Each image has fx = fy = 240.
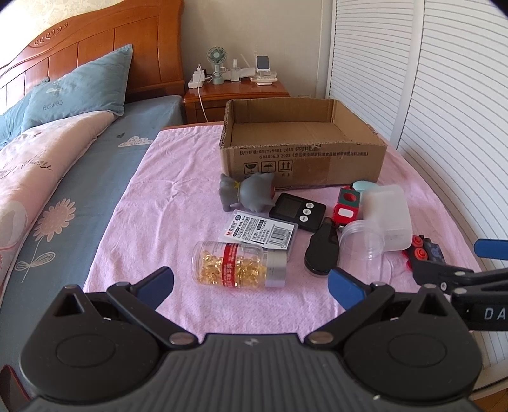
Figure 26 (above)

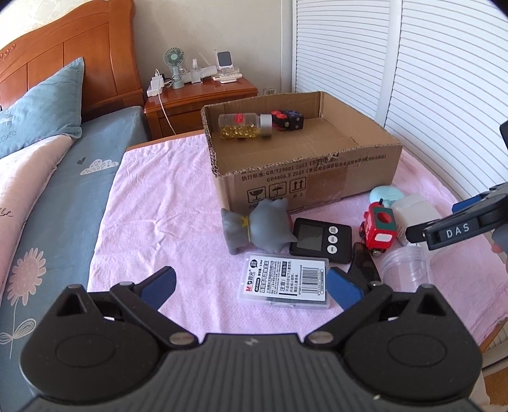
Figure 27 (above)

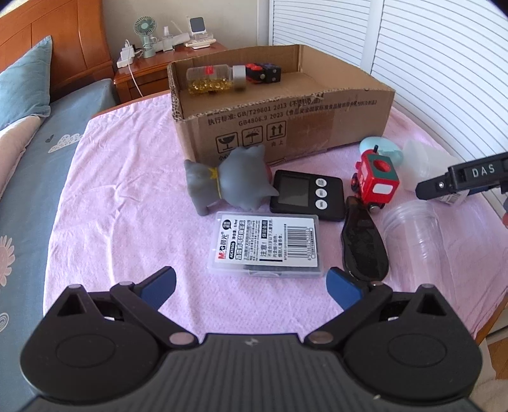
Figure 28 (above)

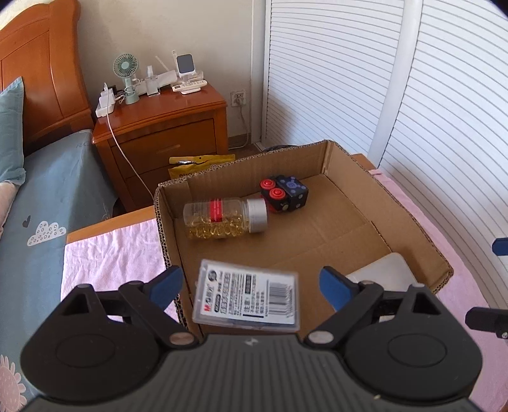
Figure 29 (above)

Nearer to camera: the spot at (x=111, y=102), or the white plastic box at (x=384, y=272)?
the white plastic box at (x=384, y=272)

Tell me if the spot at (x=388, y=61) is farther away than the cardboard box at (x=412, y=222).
yes

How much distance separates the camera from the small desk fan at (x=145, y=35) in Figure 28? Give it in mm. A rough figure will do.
approx. 740 mm

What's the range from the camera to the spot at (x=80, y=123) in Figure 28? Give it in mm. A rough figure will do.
approx. 527 mm

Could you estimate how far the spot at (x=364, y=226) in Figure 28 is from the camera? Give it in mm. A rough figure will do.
approx. 187 mm

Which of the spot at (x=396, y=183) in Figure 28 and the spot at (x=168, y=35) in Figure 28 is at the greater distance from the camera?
the spot at (x=168, y=35) in Figure 28

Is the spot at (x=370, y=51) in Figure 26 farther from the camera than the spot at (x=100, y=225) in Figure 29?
yes

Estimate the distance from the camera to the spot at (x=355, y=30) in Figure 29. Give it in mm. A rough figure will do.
approx. 487 mm

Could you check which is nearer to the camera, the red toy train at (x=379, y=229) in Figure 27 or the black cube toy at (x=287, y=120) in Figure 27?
the red toy train

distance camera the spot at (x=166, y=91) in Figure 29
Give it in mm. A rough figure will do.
approx. 819 mm

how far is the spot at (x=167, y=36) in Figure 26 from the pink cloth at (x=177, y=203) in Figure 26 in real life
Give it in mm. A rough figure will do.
approx. 1051 mm

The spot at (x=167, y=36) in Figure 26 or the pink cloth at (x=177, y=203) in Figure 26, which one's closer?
the pink cloth at (x=177, y=203) in Figure 26

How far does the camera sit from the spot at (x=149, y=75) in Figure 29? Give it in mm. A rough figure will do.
approx. 733 mm

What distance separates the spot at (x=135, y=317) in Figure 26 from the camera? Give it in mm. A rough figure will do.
approx. 67 mm

